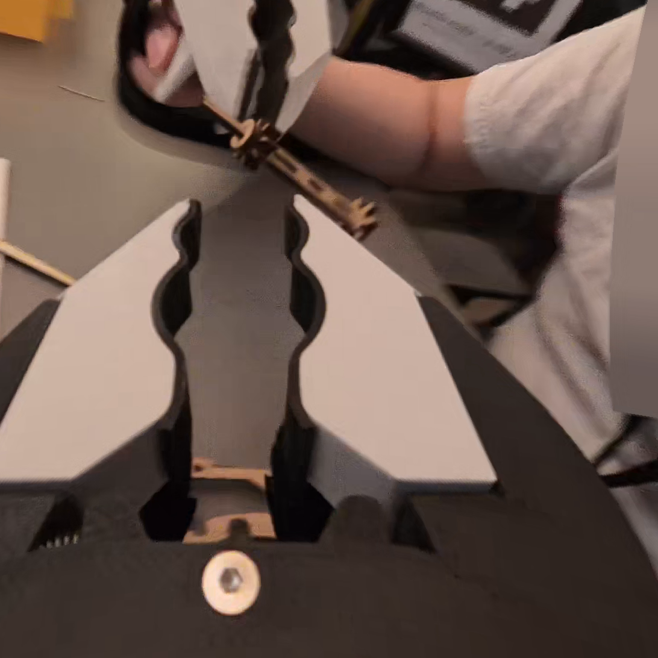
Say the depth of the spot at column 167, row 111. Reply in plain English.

From the viewpoint of this photo, the spot at column 167, row 111 is 319 mm away.

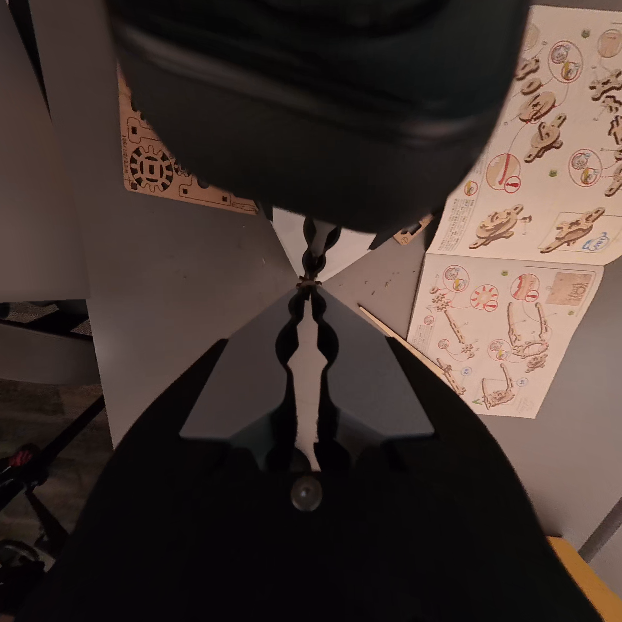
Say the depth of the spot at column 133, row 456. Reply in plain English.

From the viewpoint of this photo, the spot at column 133, row 456 is 60 mm away.

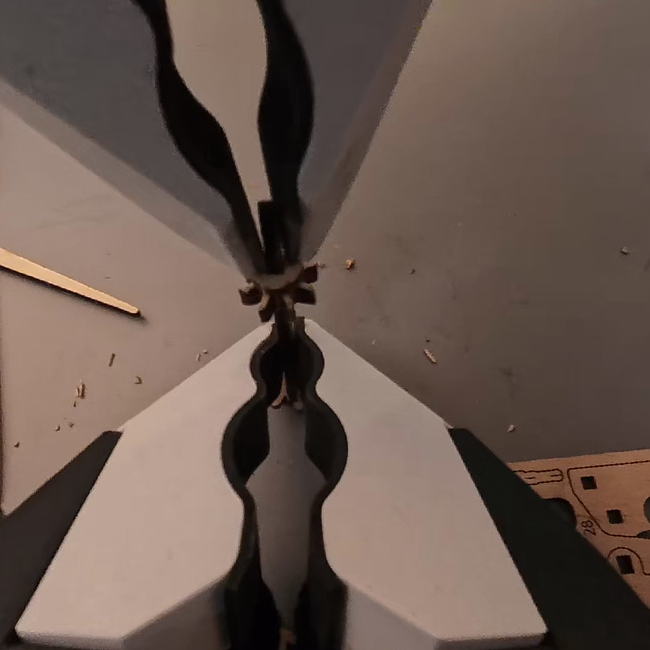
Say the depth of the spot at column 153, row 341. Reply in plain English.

From the viewpoint of this photo, the spot at column 153, row 341 is 168 mm away.

